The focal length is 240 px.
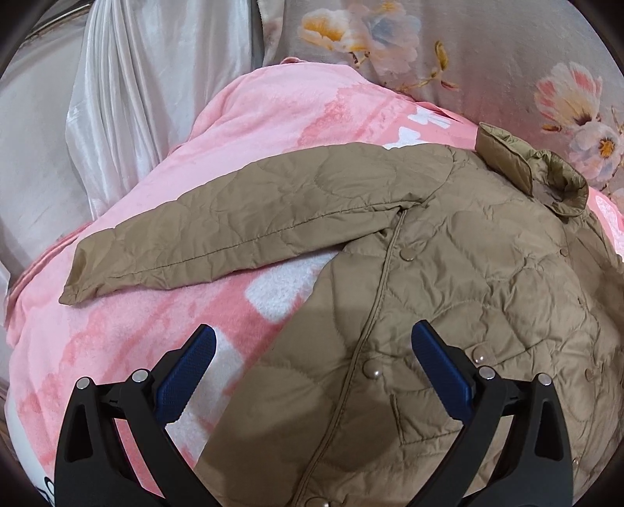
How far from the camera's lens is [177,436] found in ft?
0.37

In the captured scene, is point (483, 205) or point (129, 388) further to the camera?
point (483, 205)

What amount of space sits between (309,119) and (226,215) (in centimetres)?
25.1

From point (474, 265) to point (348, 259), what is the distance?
106 mm

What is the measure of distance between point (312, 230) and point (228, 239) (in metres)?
0.08

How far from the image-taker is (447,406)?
0.210ft

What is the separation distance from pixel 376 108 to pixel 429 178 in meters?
0.24

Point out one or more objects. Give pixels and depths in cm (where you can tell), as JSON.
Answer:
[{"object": "grey floral fabric", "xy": [468, 51]}, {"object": "tan quilted jacket", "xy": [448, 280], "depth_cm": 16.0}, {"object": "pink blanket", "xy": [128, 323], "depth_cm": 16.6}]

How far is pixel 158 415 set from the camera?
0.05m

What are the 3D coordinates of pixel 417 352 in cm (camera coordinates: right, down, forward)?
(5.0, 4.7, 9.9)

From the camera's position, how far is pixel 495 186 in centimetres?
24.6

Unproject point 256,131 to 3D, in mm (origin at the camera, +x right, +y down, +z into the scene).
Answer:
(-98, -215, 378)

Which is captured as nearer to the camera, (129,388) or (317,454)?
(129,388)

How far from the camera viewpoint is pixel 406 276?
167mm

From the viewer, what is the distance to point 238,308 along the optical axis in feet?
0.59

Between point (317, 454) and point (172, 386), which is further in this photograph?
point (317, 454)

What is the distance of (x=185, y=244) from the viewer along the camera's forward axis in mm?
211

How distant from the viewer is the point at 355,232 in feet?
0.65
